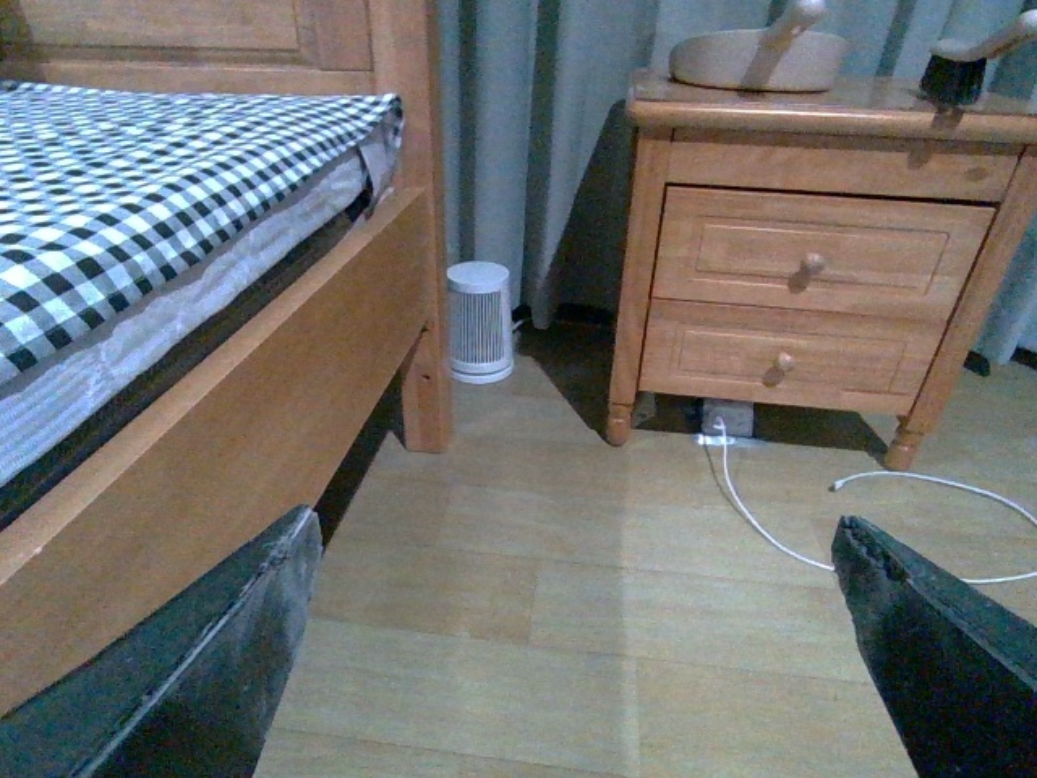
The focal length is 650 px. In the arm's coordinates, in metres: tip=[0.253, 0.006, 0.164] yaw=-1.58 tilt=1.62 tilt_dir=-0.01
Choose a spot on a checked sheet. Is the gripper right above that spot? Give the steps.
Checked sheet: at (145, 180)
Where the gripper would land: below the picture
Offset right in the picture ≈ -0.222 m
Offset up in the picture ≈ 0.304 m
Picture right, in the arm's axes = (cos(yaw), sin(yaw)) = (cos(-1.58), sin(-1.58)) = (-0.009, -1.000)
Picture up, in the arm's axes = (-sin(yaw), cos(yaw)) = (1.000, -0.009)
Move = offset right * picture right + offset up * picture up = -0.222 * (-0.009, -1.000) + 0.304 * (1.000, -0.009) = (0.306, 0.219) m
Target = tip + move = (0.253, 0.006) + (0.306, 0.219) = (0.559, 0.225) m
Length of the move = sqrt(0.306^2 + 0.219^2) = 0.376 m
Lined up (within 0.02 m)? 0.376 >= 0.02, so no
